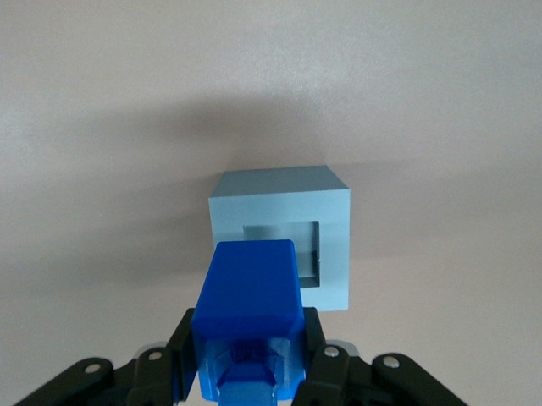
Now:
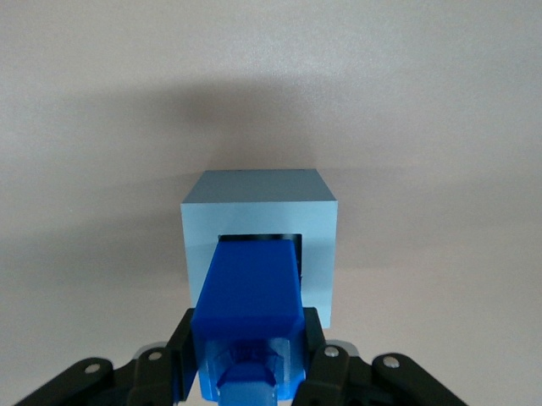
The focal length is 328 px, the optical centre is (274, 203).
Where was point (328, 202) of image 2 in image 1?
[341, 191]
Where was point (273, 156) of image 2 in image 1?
[286, 155]
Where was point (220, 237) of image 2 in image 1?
[244, 227]
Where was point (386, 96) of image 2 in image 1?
[388, 95]
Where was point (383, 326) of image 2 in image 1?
[397, 313]
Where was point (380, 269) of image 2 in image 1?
[391, 258]
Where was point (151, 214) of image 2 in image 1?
[174, 215]
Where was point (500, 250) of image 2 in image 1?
[505, 235]
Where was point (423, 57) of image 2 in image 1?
[420, 58]
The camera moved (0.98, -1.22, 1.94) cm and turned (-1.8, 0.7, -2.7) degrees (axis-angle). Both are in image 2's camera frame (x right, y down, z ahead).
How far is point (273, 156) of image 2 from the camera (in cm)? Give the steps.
Same point in image 1: (286, 155)
Lens distortion: small
Corrected for the turn = (286, 155) rotated by (1.8, -0.7, 2.7) degrees = (285, 145)
Shift in x = 285 - 273 = 12 px
Pixels from centre = 285 - 274 = 11 px
Depth = (focal length × move right - pixels from centre × move ahead) / shift = (328 × 0.98 - 11 × 1.94) / 12 = (321.44 - 21.34) / 12 = 300.1 / 12 = 25.0 cm
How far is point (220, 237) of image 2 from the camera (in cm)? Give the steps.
Same point in image 1: (244, 227)
Lens distortion: small
Corrected for the turn = (244, 227) rotated by (1.8, -0.7, 2.7) degrees = (239, 215)
Shift in y = 215 - 237 = -22 px
Pixels from centre = 215 - 203 = 12 px
Depth = (focal length × move down - pixels from centre × move ahead) / shift = (328 × (-1.22) - 12 × 1.94) / (-22) = (-400.16 - 23.28) / (-22) = -423.44 / (-22) = 19.2 cm
